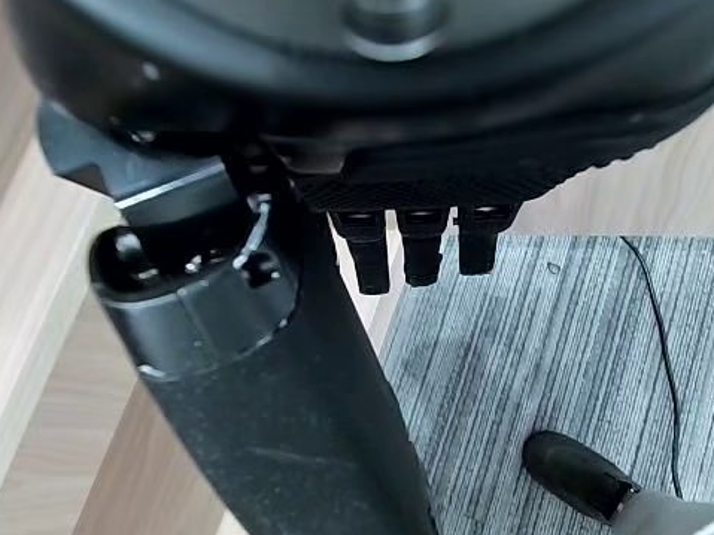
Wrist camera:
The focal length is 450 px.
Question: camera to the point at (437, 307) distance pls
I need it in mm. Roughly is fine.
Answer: 626 mm.

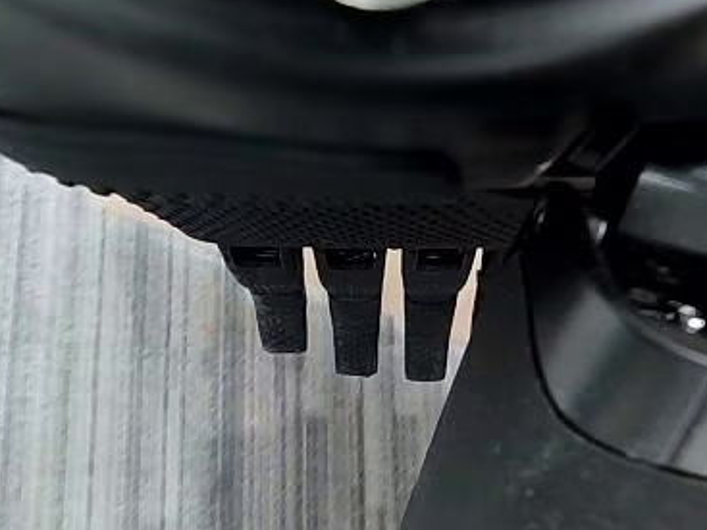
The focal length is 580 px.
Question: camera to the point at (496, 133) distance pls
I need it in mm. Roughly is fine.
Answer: 53 mm.

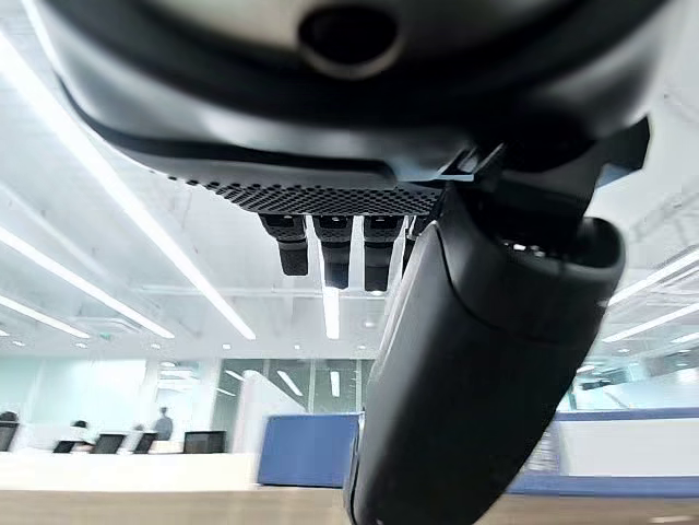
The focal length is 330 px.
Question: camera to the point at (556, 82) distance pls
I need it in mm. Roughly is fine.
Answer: 48 mm.

